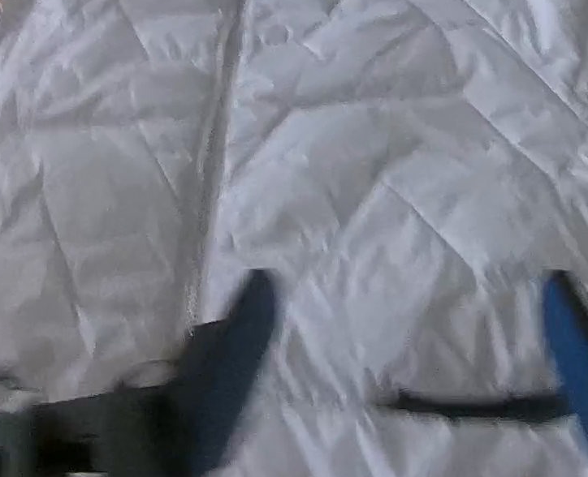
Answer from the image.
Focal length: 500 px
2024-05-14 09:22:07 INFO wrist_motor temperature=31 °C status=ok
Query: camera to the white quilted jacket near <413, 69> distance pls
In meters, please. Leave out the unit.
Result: 0.289
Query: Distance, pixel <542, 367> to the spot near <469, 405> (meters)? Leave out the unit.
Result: 0.037
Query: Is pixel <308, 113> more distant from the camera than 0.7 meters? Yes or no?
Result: No
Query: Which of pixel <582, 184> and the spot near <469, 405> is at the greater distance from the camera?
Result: pixel <582, 184>
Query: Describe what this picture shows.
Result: A close view of pale, wrinkled quilted fabric with a long seam running down it, a thin dark strip near the bottom, and blurry blue and black gripper parts at the lower edges.
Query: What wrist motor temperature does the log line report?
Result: The log line reports a wrist motor temperature of 31 °C.
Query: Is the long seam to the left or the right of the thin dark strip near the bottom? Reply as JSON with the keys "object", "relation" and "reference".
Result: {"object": "long seam", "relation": "left of", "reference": "thin dark strip"}
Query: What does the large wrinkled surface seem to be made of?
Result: Quilted fabric
